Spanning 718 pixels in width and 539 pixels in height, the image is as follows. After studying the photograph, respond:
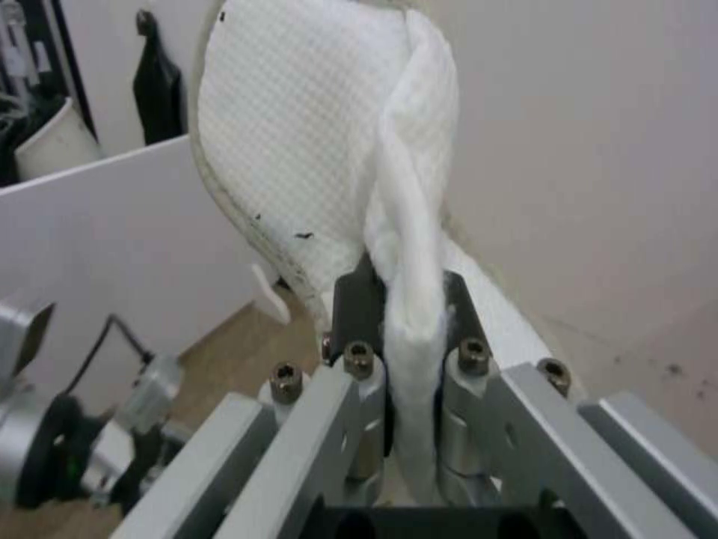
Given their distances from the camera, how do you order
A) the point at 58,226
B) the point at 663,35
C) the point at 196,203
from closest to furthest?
the point at 663,35 → the point at 58,226 → the point at 196,203

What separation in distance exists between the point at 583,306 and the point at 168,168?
2.907ft

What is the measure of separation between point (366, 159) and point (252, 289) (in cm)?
104.1

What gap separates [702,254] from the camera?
0.547m

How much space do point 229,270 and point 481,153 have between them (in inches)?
27.45

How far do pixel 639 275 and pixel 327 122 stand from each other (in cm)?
67.3

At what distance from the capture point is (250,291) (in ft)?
3.596

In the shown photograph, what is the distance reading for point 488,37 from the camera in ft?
2.032

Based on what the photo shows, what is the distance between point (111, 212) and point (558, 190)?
0.854 meters

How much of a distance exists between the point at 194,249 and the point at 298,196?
0.879 meters

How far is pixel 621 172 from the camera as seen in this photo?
22.50 inches

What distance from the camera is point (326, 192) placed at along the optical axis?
127 mm

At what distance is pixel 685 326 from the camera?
589 mm

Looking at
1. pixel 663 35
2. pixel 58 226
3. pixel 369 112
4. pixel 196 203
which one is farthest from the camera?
pixel 196 203

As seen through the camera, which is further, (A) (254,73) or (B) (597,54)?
(B) (597,54)

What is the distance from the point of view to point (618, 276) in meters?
0.622

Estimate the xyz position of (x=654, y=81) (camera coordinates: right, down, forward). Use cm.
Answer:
(41.3, -20.0, 51.4)

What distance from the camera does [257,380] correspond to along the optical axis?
90.4 centimetres

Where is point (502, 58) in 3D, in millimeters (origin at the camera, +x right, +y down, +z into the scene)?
(240, -269, 616)

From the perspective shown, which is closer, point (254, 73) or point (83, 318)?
point (254, 73)

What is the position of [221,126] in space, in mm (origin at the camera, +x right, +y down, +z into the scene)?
(-52, -41, 138)

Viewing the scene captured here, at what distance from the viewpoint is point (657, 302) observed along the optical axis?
1.969ft

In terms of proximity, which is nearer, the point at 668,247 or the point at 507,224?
the point at 668,247
